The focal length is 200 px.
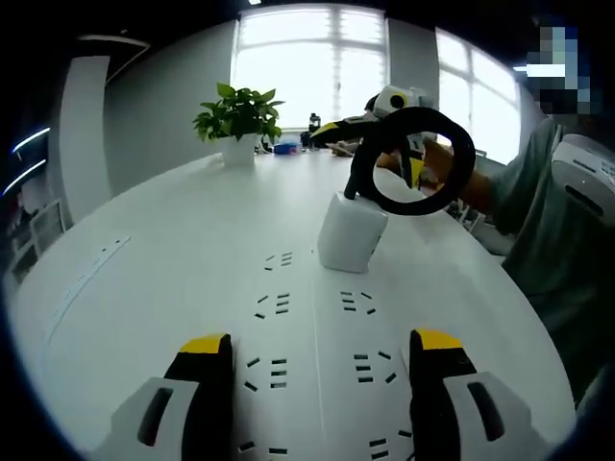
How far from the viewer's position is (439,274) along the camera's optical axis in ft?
0.620

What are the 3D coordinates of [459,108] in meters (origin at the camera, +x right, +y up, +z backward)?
(1.834, 1.697, -1.681)

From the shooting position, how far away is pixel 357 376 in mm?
75

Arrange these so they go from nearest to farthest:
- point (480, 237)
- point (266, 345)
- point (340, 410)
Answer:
point (340, 410), point (266, 345), point (480, 237)

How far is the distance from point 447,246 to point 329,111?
2.175 meters

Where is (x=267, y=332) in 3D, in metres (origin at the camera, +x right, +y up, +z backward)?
(-0.026, -0.050, -0.101)

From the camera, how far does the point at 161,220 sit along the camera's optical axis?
288mm

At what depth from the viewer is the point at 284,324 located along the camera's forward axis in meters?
0.105

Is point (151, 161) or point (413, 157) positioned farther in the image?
point (151, 161)

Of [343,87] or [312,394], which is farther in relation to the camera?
[343,87]

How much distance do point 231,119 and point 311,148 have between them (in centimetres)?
67.9

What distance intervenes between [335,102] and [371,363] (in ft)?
7.729

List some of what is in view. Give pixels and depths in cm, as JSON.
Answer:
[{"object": "potted plant", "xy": [240, 121], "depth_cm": 60.3}, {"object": "white table", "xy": [163, 240], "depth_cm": 23.0}, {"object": "white power strip", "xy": [317, 331], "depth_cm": 9.9}]

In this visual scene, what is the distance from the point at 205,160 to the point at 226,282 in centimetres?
104.1

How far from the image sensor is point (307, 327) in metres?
0.102

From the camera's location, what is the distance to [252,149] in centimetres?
72.6

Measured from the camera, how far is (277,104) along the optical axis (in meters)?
0.663

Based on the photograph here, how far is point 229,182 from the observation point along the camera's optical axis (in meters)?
0.475
